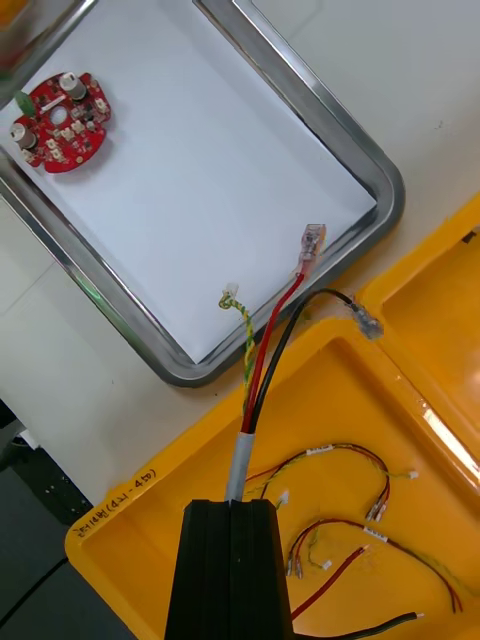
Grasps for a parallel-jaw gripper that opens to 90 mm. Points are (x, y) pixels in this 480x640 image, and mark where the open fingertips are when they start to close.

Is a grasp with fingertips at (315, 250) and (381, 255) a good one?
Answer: No

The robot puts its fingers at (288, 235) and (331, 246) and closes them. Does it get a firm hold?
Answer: Yes

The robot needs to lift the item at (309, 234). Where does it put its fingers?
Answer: [[282, 240], [333, 252]]

